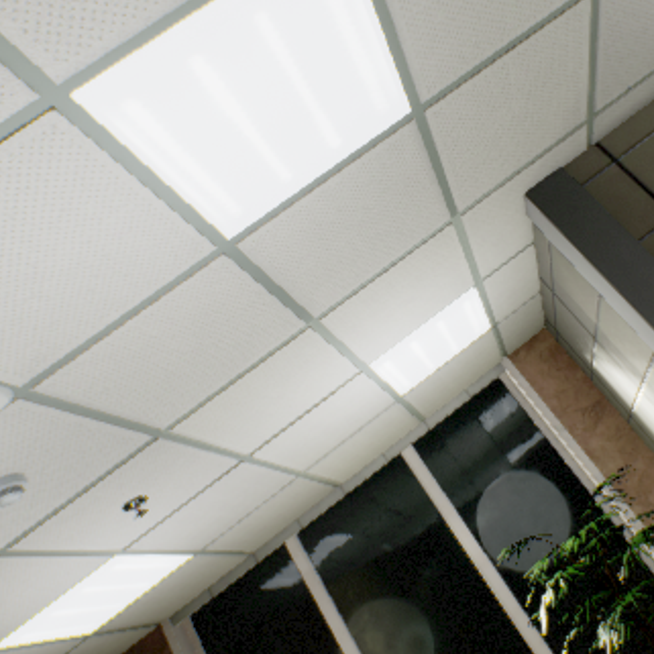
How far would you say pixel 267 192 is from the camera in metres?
2.70

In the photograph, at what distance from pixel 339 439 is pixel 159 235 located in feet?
10.5

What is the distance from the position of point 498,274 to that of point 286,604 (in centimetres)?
384

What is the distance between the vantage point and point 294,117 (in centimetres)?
244

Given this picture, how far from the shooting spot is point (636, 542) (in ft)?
15.5

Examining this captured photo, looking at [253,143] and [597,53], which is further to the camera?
[597,53]

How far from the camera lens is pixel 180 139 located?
7.49ft

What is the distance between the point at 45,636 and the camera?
530cm

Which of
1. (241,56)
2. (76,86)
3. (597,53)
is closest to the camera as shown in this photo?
(76,86)

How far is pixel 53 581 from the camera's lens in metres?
4.62

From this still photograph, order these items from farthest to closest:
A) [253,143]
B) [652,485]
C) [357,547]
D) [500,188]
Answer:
[357,547], [652,485], [500,188], [253,143]

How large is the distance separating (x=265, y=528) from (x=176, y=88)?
482cm

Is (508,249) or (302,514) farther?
(302,514)

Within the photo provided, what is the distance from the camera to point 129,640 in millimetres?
6538

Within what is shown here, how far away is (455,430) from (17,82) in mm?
5286

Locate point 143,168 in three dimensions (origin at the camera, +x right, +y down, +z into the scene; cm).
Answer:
(-60, -55, 233)

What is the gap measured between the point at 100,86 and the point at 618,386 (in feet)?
14.7

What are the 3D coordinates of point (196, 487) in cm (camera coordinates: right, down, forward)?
(-80, 103, 467)

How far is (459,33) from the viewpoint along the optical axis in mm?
2486

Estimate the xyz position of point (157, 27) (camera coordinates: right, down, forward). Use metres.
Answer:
(-0.47, -0.87, 1.94)

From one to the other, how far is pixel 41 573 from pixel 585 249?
3754 mm

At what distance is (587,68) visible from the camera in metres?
3.11
